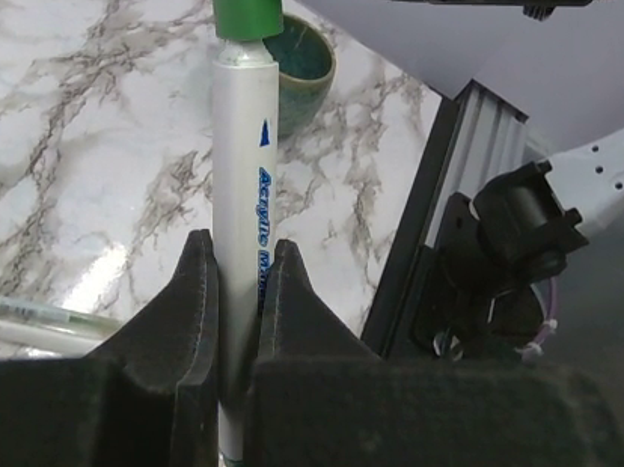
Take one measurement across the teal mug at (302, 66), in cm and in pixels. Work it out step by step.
Real size ~ 10.4 cm
Opposite edges: (294, 17), (311, 121)
Size in the image = sqrt((311 - 294)**2 + (121 - 17)**2) = 105 px
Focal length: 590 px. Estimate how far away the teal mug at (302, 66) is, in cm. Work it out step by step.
Depth = focal length * real size / size in the image = 590 * 10.4 / 105 = 58.4 cm
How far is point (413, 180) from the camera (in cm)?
64.4
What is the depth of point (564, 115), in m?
0.775
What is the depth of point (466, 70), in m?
0.784
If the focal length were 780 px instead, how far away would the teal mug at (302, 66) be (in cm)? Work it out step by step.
Depth = focal length * real size / size in the image = 780 * 10.4 / 105 = 77.3 cm
